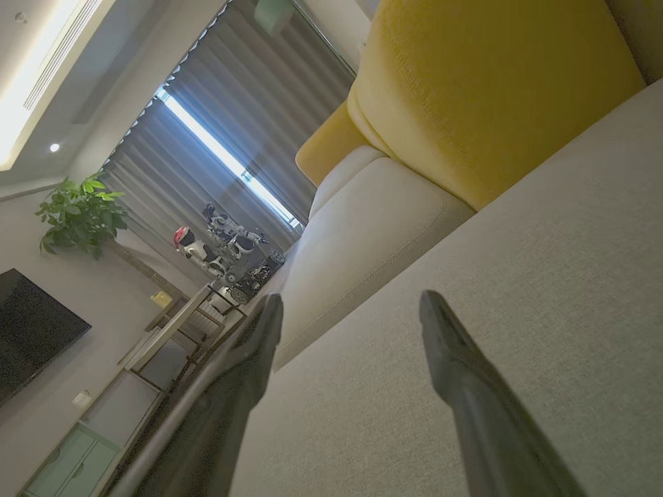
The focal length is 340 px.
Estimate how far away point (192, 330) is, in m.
3.275
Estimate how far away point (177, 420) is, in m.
0.065
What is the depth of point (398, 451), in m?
0.258
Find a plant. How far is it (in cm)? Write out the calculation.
Position in the image: (83, 215)
Edges: (77, 184), (86, 253)
Span in pixels = √((86 − 77)² + (253 − 184)²) = 70 px
Real span ≈ 65.3 cm
Distance from the camera = focal length × real span ÷ span in pixels = 340 × 65.3 ÷ 70 = 317.2 cm
